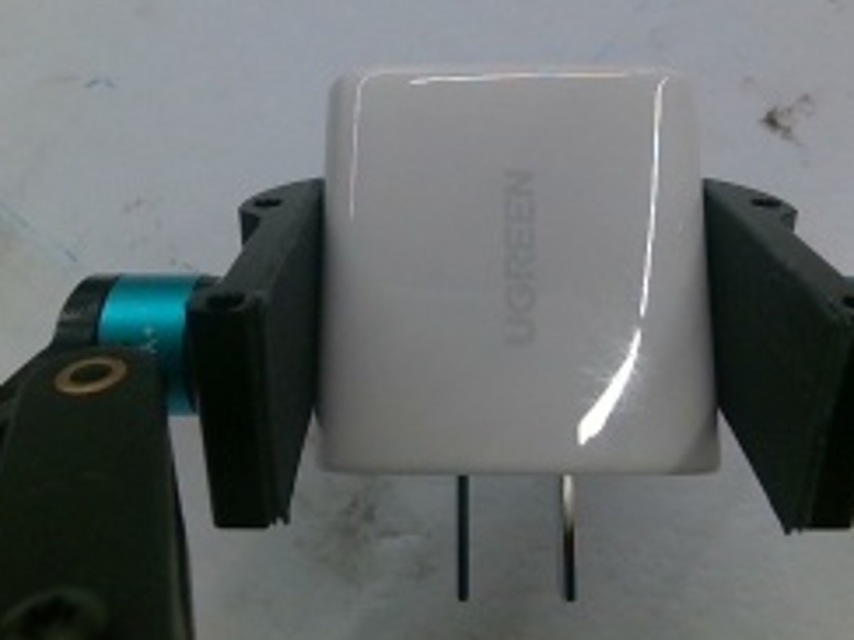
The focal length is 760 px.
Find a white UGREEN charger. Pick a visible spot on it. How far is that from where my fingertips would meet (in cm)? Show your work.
Where the fingertips would meet: pixel (506, 280), depth: about 11.4 cm
White UGREEN charger: pixel (519, 361), depth: about 9.2 cm
Forward = object depth - fingertip depth = 9.2 - 11.4 = -2.2 cm
Right of the fingertips: about 0.0 cm
Down from the fingertips: about 0.8 cm
Straight-line distance = sqrt(forward^2 + right^2 + down^2) = sqrt((-2.2)^2 + 0.0^2 + 0.8^2) = 2.3 cm
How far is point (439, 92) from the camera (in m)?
0.095
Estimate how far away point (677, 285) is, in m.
0.092
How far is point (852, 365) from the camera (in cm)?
6.8
